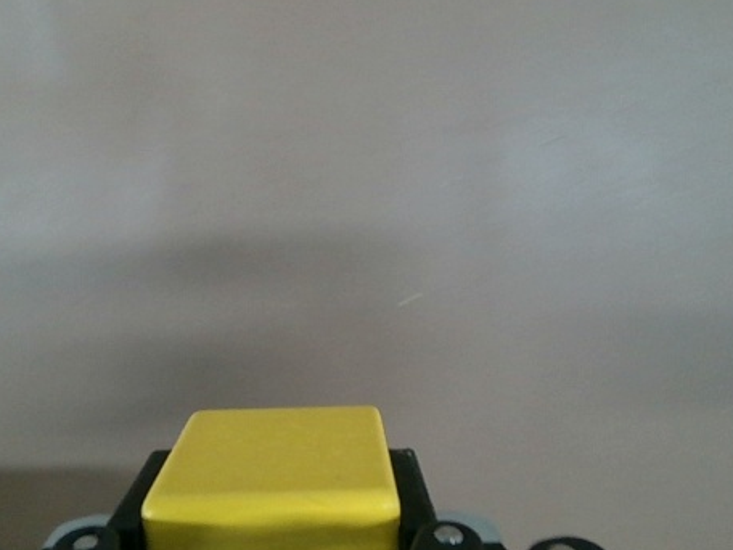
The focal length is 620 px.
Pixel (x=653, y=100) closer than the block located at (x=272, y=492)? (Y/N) N
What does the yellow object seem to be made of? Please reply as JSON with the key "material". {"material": "plastic, by the look of it"}
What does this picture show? It shows a smooth yellow block at the black gripper parts along the bottom edge, in front of a mostly bare grey surface.
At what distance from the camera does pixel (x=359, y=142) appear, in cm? approx. 38cm
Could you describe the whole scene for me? A plain greyish surface with soft shadows and faint glossy patches fills most of the view. At the bottom, a yellow block with rounded edges sits among black parts with round metal fasteners, which look like part of a gripper.
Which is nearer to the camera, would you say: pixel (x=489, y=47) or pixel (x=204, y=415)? pixel (x=204, y=415)
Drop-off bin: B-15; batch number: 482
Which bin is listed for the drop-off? The drop-off bin is B-15.
